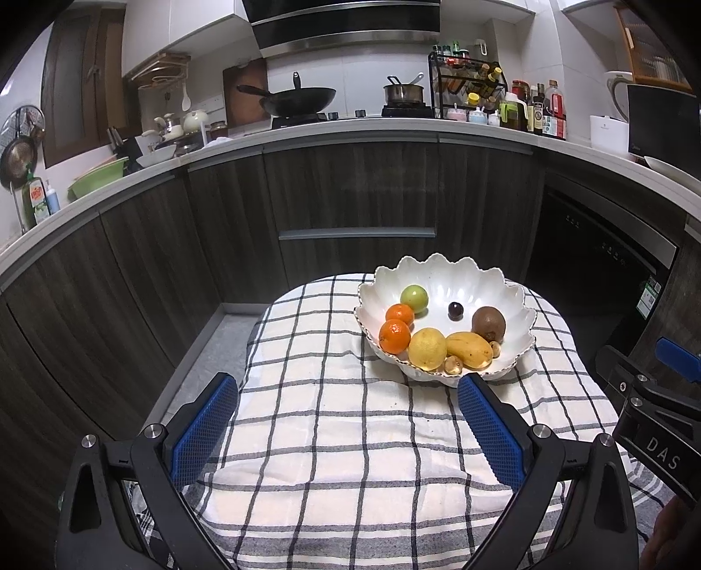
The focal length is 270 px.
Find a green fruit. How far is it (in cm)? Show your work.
Pixel: (414, 298)
Opposite edges: (404, 289), (427, 308)
Span in pixels = sqrt((427 - 404)^2 + (308 - 289)^2) = 30 px
Real span: about 5.1 cm
Depth = focal length * real span / span in pixels = 270 * 5.1 / 30 = 45.9 cm
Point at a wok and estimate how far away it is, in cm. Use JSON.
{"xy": [297, 98], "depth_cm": 82.7}
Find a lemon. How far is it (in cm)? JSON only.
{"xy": [426, 348], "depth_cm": 33.7}
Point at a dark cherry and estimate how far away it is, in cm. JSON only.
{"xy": [455, 310], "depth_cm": 43.3}
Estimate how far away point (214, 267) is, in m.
1.13
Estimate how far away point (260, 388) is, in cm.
36.7
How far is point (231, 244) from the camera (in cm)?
105.0
